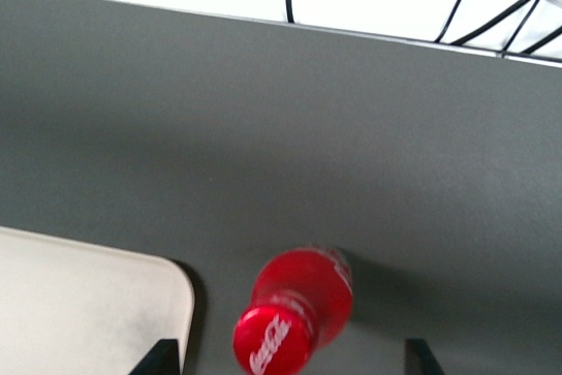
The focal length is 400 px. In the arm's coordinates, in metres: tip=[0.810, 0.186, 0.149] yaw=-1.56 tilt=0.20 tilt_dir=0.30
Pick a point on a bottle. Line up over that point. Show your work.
Bottle: pixel (300, 309)
Where the gripper would land: (287, 348)
Error right in the picture ≈ 0.008 m
Error up in the picture ≈ 0.020 m
Picture right, in the arm's axes = (cos(yaw), sin(yaw)) = (cos(-1.56), sin(-1.56)) = (0.011, -1.000)
Picture up, in the arm's axes = (-sin(yaw), cos(yaw)) = (1.000, 0.011)
Move = error right * picture right + error up * picture up = 0.008 * (0.011, -1.000) + 0.020 * (1.000, 0.011) = (0.020, -0.008) m
Target = tip + move = (0.810, 0.186) + (0.020, -0.008) = (0.830, 0.178) m
Distance to move = sqrt(0.020^2 + (-0.008)^2) = 0.022 m
Lined up before the move (within 0.02 m)? 0.022 >= 0.02, so no
